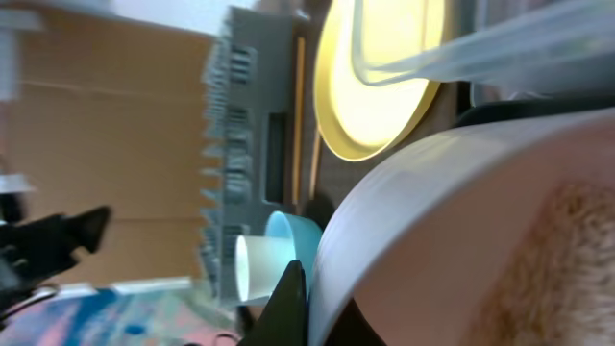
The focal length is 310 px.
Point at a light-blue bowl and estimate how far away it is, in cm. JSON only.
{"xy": [306, 232], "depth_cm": 34.5}
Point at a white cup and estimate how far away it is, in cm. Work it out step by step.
Position in the image: (263, 253)
Edges: (265, 236), (265, 296)
Size in the image = 296 − 236 = 60 px
True size ≈ 6.6 cm
Depth = focal length × true size ÷ size in the image = 310 × 6.6 ÷ 60 = 34.1 cm
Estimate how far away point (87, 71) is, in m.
0.903
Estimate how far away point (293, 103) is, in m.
0.477
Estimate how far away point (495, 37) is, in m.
0.167
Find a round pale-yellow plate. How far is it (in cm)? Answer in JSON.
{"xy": [368, 115], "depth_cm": 28.6}
